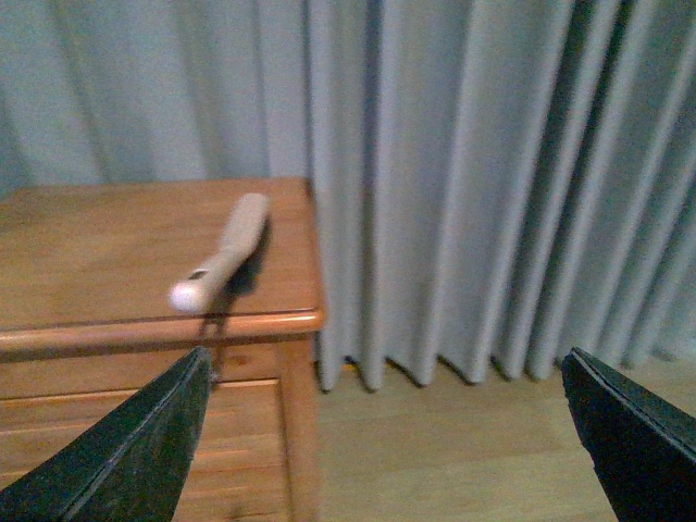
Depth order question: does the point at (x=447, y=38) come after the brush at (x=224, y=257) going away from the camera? yes
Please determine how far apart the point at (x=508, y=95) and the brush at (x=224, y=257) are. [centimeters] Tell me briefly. Somewhere around 60.0 centimetres.
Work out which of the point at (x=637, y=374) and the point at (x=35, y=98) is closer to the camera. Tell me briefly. Going with the point at (x=35, y=98).
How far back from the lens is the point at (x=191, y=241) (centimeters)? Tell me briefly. Estimated at 56.8 centimetres.
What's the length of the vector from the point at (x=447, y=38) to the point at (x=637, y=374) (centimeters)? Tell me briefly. That's roughly 100.2 centimetres.
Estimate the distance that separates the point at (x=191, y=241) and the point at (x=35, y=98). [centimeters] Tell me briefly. approx 37.5 centimetres
